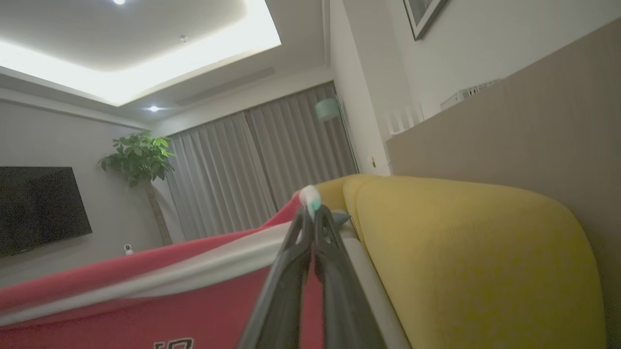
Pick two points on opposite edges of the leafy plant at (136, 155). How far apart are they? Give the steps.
Real size: about 60.9 cm
Edge pixels: (131, 134), (142, 180)
Apparent size = sqrt((142 - 131)^2 + (180 - 134)^2) = 47 px
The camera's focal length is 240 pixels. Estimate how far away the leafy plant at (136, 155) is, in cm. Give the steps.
Depth = focal length * real size / apparent size = 240 * 60.9 / 47 = 311.0 cm
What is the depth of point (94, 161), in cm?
273.3
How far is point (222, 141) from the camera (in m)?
3.801
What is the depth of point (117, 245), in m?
2.735
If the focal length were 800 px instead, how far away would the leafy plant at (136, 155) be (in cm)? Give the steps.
Depth = focal length * real size / apparent size = 800 * 60.9 / 47 = 1036.6 cm
